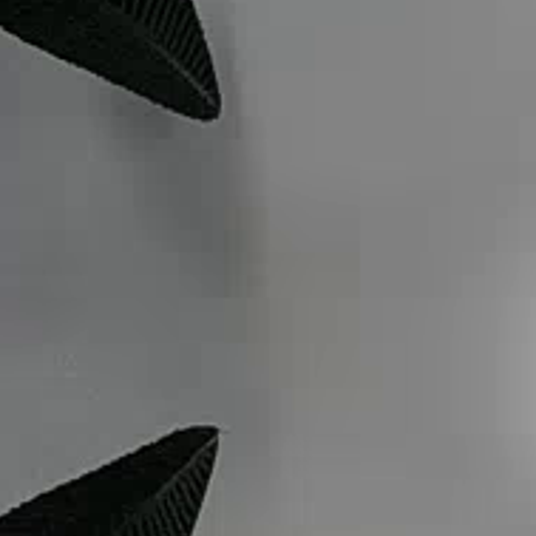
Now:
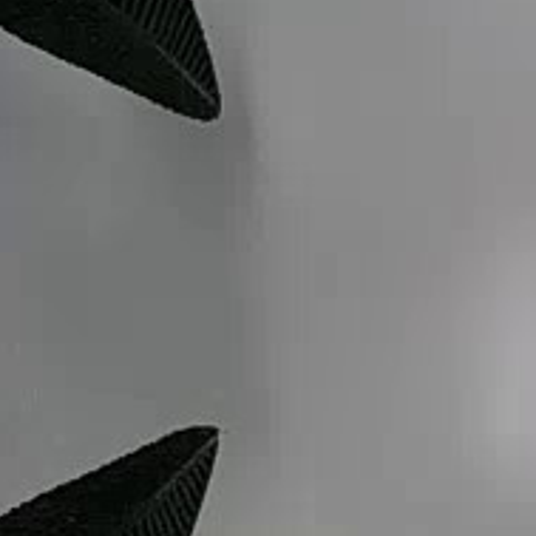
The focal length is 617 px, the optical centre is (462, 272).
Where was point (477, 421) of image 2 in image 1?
[516, 418]
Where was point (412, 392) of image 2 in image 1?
[445, 388]
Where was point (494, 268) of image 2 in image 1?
[534, 251]
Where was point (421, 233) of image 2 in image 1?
[453, 213]
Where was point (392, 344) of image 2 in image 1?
[423, 335]
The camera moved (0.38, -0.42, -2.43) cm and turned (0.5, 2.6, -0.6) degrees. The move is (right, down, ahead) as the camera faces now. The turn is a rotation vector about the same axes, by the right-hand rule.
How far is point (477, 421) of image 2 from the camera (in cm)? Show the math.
Match in image 1: (516, 418)
Lens distortion: small
With the camera's turn undone = (516, 418) rotated by (-0.5, -2.6, 0.6) degrees = (486, 424)
Shift in x = 486 - 477 = 9 px, too small to triangulate
Estimated depth: about 31.5 cm
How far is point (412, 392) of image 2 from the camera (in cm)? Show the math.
Match in image 1: (445, 388)
Lens distortion: small
With the camera's turn undone = (445, 388) rotated by (-0.5, -2.6, 0.6) degrees = (416, 394)
Shift in x = 416 - 412 = 4 px, too small to triangulate
Estimated depth: about 28.8 cm
